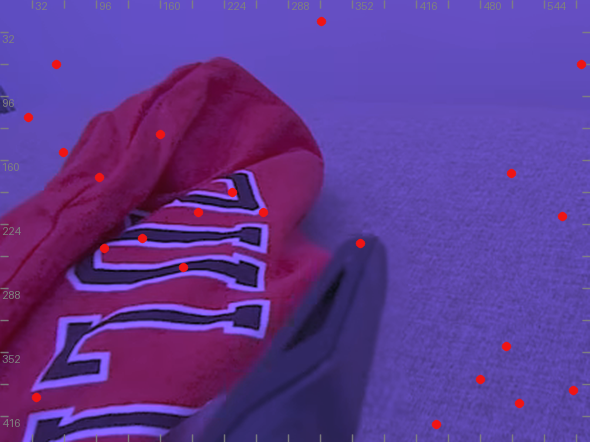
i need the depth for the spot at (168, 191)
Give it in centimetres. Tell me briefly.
About 27.1 centimetres.
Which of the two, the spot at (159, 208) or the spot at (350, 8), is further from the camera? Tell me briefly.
It's the spot at (350, 8).
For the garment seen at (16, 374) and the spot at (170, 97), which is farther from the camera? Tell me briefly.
The spot at (170, 97) is deeper.
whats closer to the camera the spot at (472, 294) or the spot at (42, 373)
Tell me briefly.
Going with the spot at (42, 373).
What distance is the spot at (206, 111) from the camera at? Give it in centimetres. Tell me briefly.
29.1 centimetres.
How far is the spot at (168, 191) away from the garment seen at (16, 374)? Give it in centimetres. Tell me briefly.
roughly 7.6 centimetres
